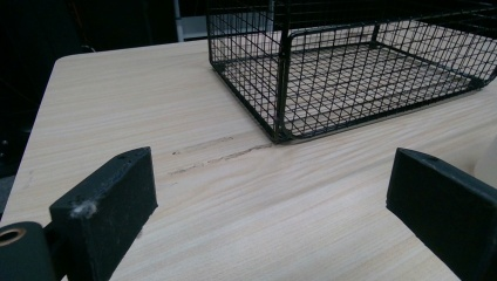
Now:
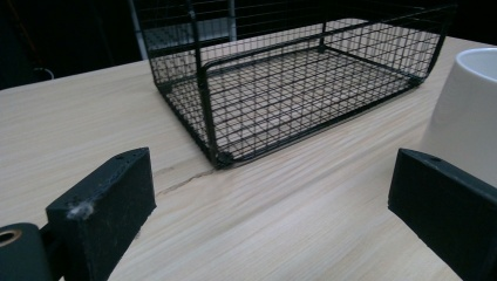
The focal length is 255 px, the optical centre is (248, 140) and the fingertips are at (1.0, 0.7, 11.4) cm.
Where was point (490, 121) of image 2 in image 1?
out of view
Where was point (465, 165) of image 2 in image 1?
out of view
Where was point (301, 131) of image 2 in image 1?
[359, 118]
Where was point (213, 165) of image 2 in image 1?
[272, 140]
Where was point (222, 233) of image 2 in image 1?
[284, 200]
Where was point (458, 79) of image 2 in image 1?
out of view
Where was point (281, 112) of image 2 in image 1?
[339, 96]
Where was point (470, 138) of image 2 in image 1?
out of view
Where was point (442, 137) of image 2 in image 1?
out of view
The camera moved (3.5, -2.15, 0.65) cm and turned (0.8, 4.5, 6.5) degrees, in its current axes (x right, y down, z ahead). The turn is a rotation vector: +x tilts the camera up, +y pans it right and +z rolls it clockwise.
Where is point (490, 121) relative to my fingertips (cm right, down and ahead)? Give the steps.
In image 1: out of view, so can't triangulate
Depth by eye ~ 13.4 cm
Right of the camera = (x - centre x) * depth / focal length = (490 - 248) * 13.4 / 255 = 12.7 cm
Down from the camera = (y - centre y) * depth / focal length = (121 - 140) * 13.4 / 255 = -1.0 cm
From the fingertips = (right, down, depth) - fingertips = (12.7, -1.0, 13.4) - (1.0, 0.7, 11.4) = (11.7, -1.7, 2.0) cm
Between the fingers? no
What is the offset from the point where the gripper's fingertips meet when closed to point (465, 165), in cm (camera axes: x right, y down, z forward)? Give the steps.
In image 1: out of view, so can't triangulate
Depth by eye ~ 15.2 cm
Right of the camera ~ 13.1 cm
Down from the camera ~ 1.5 cm
From the fingertips = (right, down, depth) - fingertips = (13.1, 1.5, 15.2) - (1.0, 0.7, 11.4) = (12.1, 0.8, 3.8) cm
Between the fingers? no
